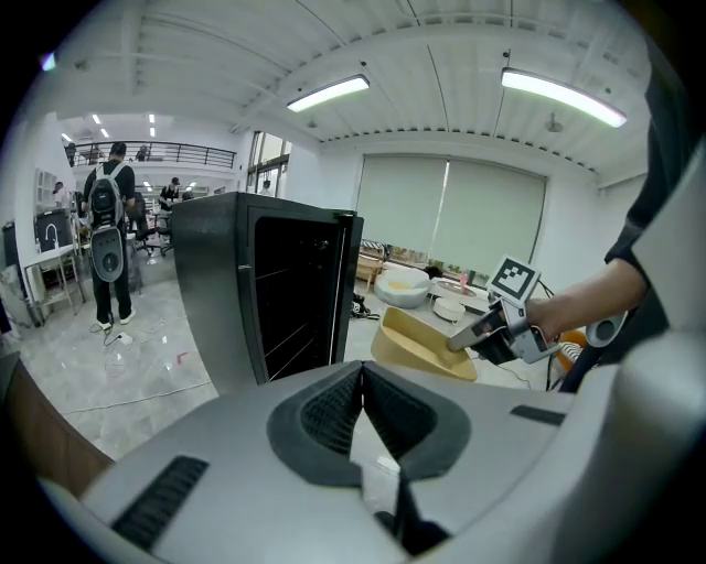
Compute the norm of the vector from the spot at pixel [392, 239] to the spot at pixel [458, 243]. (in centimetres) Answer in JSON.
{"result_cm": 124.7}

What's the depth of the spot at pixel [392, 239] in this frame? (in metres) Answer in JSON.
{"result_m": 3.236}

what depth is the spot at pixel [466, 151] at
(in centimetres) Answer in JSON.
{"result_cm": 210.0}

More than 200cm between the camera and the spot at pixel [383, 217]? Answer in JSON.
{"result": true}

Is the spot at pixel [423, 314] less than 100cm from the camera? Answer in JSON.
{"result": false}

